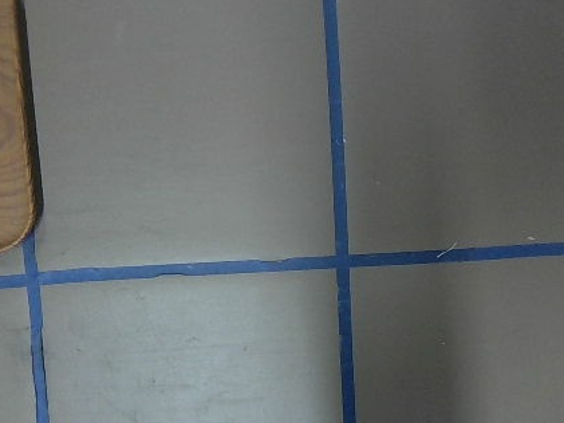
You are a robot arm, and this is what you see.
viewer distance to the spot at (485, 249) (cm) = 47.7
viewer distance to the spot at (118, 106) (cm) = 48.3
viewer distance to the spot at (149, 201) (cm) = 48.3
